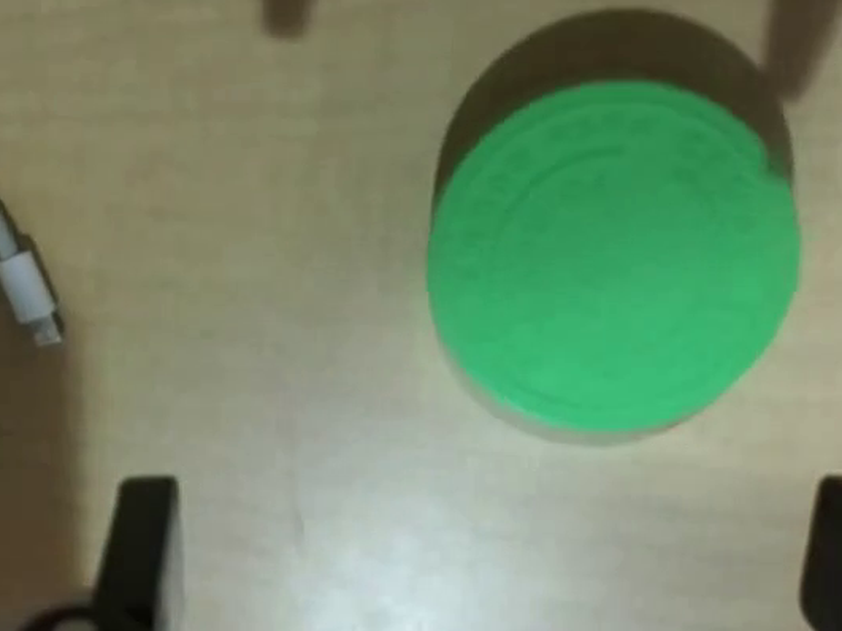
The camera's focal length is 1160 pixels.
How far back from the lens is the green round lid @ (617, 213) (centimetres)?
22.2 cm
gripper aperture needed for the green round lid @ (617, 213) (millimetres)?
69 mm
